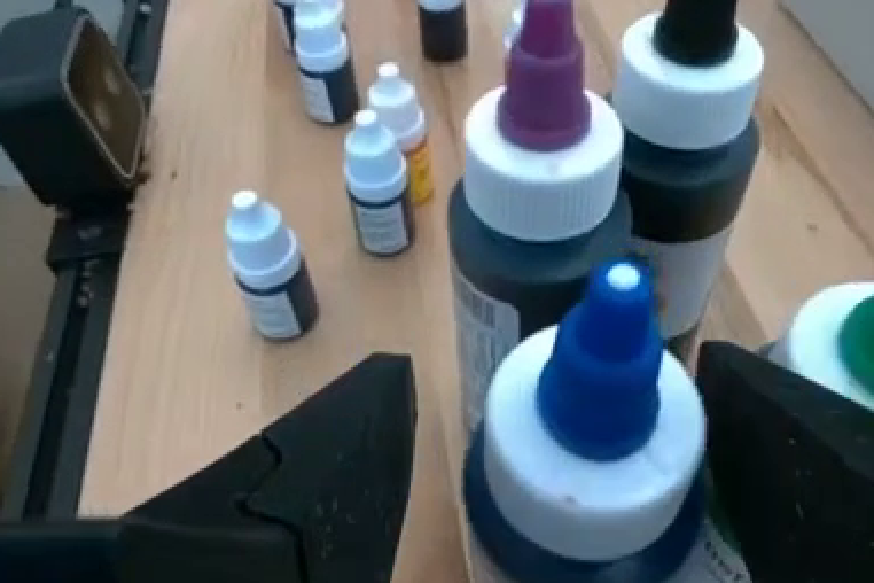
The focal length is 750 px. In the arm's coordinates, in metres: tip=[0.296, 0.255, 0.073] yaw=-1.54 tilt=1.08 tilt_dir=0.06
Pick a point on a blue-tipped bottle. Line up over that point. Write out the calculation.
Blue-tipped bottle: pixel (604, 398)
Spot straight below the gripper: (554, 564)
Error right in the picture ≈ 0.003 m
Error up in the picture ≈ -0.018 m (measured in the arm's xy plane; from this camera angle, the point appears above the landing spot)
Picture right, in the arm's axes = (cos(yaw), sin(yaw)) = (cos(-1.54), sin(-1.54)) = (0.031, -1.000)
Picture up, in the arm's axes = (-sin(yaw), cos(yaw)) = (1.000, 0.031)
Move = error right × picture right + error up × picture up = 0.003 × (0.031, -1.000) + (-0.018) × (1.000, 0.031) = (-0.018, -0.004) m
New position = tip + move = (0.296, 0.255) + (-0.018, -0.004) = (0.278, 0.251) m
Distance to move = √((-0.018)² + (-0.004)²) = 0.018 m
Already lined up (within 0.02 m)? 0.018 < 0.02, so yes
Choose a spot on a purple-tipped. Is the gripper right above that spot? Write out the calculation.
Purple-tipped: pixel (540, 170)
Spot straight below the gripper: (554, 564)
Error right in the picture ≈ -0.002 m
Error up in the picture ≈ 0.030 m
Picture right, in the arm's axes = (cos(yaw), sin(yaw)) = (cos(-1.54), sin(-1.54)) = (0.031, -1.000)
Picture up, in the arm's axes = (-sin(yaw), cos(yaw)) = (1.000, 0.031)
Move = error right × picture right + error up × picture up = -0.002 × (0.031, -1.000) + 0.030 × (1.000, 0.031) = (0.030, 0.003) m
New position = tip + move = (0.296, 0.255) + (0.030, 0.003) = (0.326, 0.258) m
Distance to move = √(0.030² + 0.003²) = 0.030 m
Lined up (within 0.02 m)? 0.030 ≥ 0.02, so no
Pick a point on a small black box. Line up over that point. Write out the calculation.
Small black box: pixel (72, 99)
Spot straight below the gripper: (554, 564)
Error right in the picture ≈ -0.135 m
Error up in the picture ≈ 0.115 m
Picture right, in the arm's axes = (cos(yaw), sin(yaw)) = (cos(-1.54), sin(-1.54)) = (0.031, -1.000)
Picture up, in the arm's axes = (-sin(yaw), cos(yaw)) = (1.000, 0.031)
Move = error right × picture right + error up × picture up = -0.135 × (0.031, -1.000) + 0.115 × (1.000, 0.031) = (0.111, 0.139) m
New position = tip + move = (0.296, 0.255) + (0.111, 0.139) = (0.407, 0.394) m
Distance to move = √(0.111² + 0.139²) = 0.178 m
Already lined up (within 0.02 m)? 0.178 ≥ 0.02, so no
